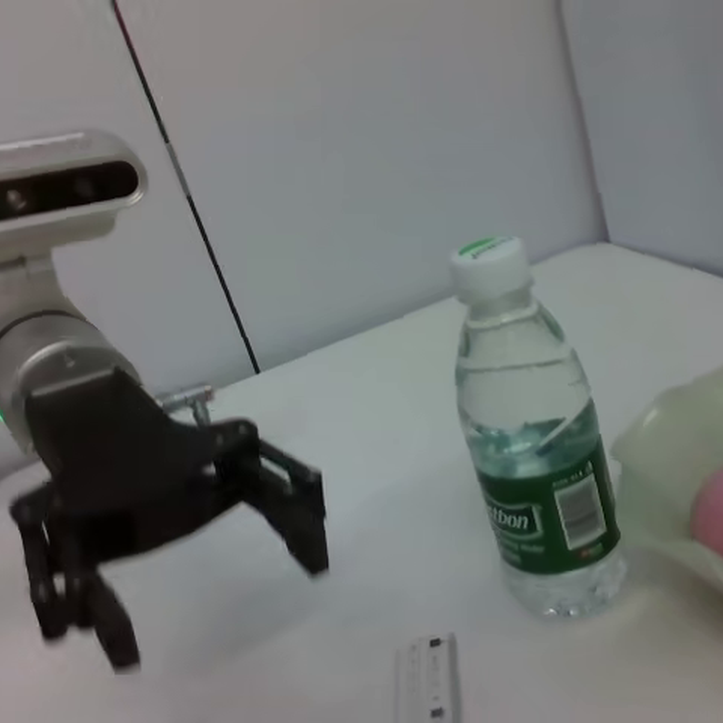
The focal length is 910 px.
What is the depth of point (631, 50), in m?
0.73
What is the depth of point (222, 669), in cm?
46.2
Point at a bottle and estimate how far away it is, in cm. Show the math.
Pixel: (530, 481)
Opposite edges: (479, 239), (585, 612)
Apparent size = sqrt((585 - 479)**2 + (612 - 239)**2) = 388 px
Actual size ~ 17.9 cm
Distance = focal length * actual size / apparent size = 910 * 17.9 / 388 = 42.0 cm
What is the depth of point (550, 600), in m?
0.42
